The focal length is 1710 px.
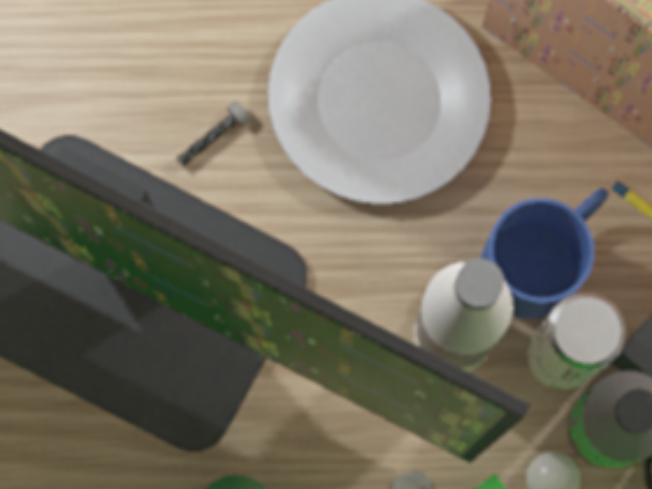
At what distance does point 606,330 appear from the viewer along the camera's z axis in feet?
3.778

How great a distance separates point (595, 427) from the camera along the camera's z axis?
3.855 feet

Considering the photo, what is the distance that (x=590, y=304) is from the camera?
3.790 ft

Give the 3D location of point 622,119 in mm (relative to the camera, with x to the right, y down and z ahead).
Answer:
(226, -97, 1301)

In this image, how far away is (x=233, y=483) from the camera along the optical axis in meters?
1.178

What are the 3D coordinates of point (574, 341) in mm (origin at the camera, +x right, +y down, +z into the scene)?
(167, 66, 1150)

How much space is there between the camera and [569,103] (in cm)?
132.1

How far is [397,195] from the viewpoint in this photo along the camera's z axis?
128.9 cm

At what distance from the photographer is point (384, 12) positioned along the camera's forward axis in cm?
132.1

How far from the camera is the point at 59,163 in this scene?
887 mm

